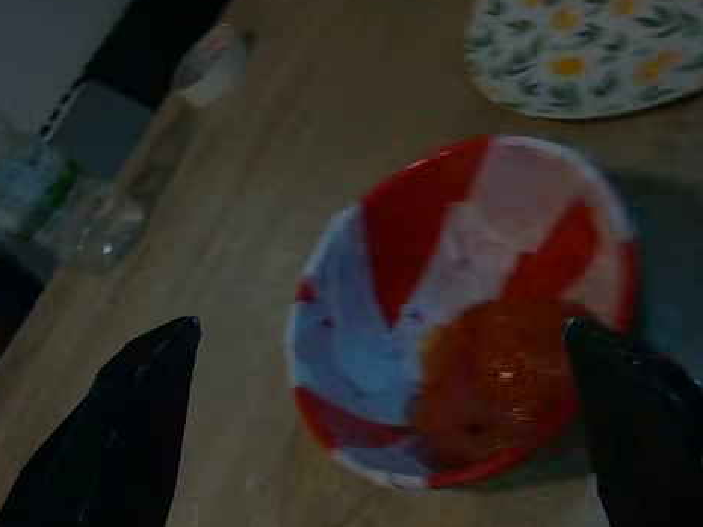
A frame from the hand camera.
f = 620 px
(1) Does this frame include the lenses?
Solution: No
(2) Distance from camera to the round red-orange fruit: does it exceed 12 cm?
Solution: Yes
